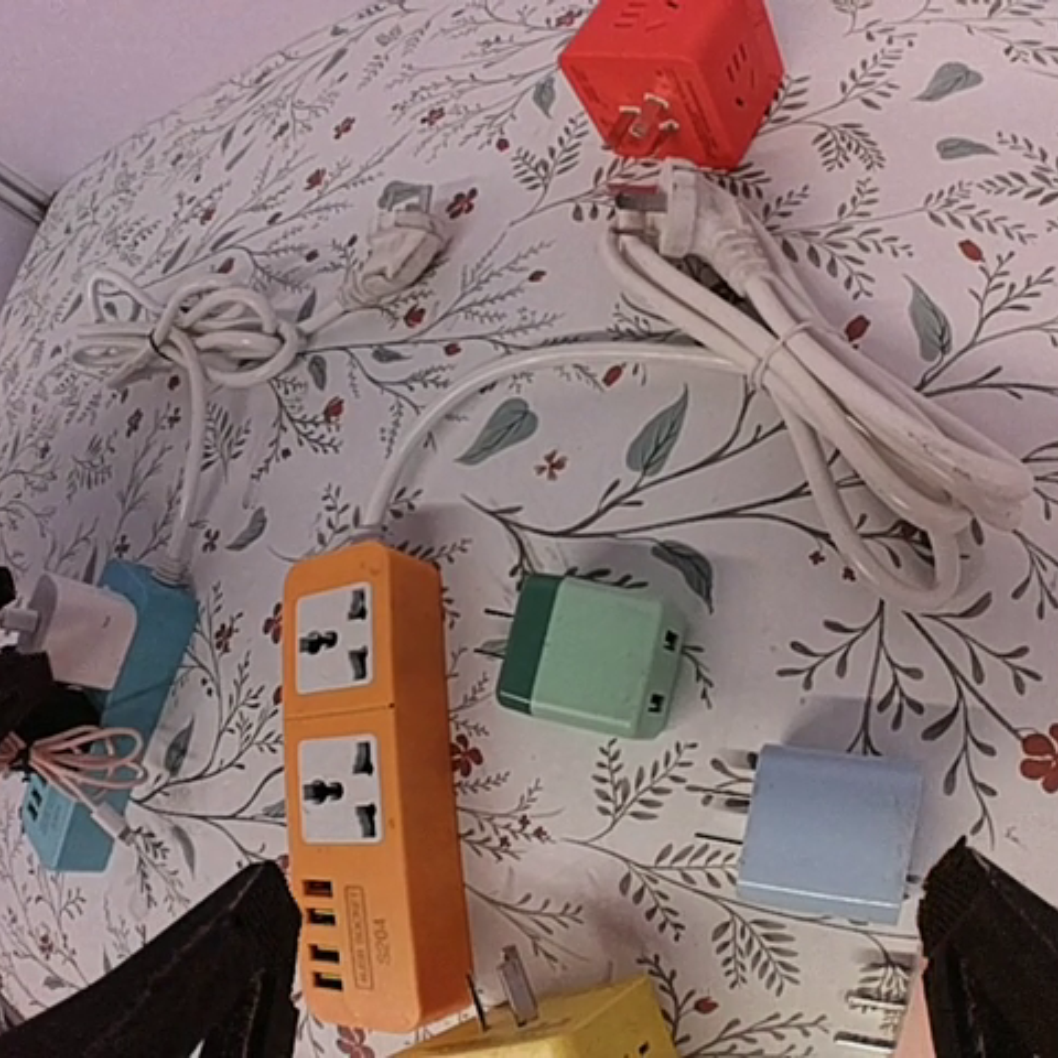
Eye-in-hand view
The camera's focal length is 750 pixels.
Input: If the photo were read like a map with north at the top, which of the green adapter or the orange power strip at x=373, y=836 would be further north? Format: JSON
Output: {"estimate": "the green adapter"}
Input: If the white plug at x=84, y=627 were pushed sideways until it fit snugly against the orange power strip, which way would it travel in the photo, right or left? Format: JSON
Output: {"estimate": "right"}
Input: If the white plug were turned to face away from the orange power strip, which way would it face in the image, right or left? Format: JSON
Output: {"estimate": "left"}
Input: If the photo were read like a map with north at the top, which of the orange power strip or the green adapter would be further north? Format: JSON
Output: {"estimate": "the green adapter"}
